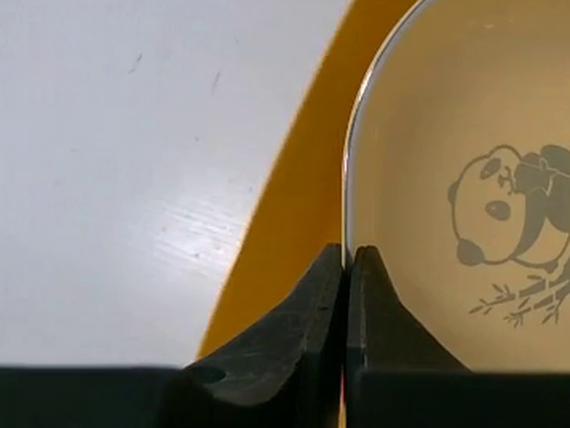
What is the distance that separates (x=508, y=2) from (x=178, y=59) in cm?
34.4

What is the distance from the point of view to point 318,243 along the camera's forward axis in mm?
397

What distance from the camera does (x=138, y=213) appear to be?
451 mm

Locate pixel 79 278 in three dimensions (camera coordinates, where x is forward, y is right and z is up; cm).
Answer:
(45.3, -13.8, -4.3)

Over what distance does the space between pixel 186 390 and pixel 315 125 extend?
0.304 meters

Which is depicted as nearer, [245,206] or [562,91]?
[562,91]

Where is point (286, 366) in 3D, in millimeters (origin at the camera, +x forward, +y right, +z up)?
(80, 0, -19)

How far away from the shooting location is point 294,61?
1.459 ft

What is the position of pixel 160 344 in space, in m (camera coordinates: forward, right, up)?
(0.427, -0.079, -0.084)

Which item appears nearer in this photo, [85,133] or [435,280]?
[435,280]

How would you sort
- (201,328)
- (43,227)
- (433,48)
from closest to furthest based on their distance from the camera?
1. (433,48)
2. (201,328)
3. (43,227)

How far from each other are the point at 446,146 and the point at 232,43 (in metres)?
0.322

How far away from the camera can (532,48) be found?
6.58 inches

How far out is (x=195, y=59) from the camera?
46.6 centimetres

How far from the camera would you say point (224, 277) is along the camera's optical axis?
1.393 ft

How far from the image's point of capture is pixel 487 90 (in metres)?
0.168

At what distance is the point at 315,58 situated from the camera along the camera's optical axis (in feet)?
1.447

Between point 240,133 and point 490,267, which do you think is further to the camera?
point 240,133

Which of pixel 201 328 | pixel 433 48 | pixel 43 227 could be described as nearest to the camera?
pixel 433 48

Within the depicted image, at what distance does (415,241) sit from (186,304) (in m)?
0.282

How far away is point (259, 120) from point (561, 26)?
292 mm

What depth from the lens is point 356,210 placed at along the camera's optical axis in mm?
157

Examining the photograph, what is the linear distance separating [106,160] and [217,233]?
0.103 m
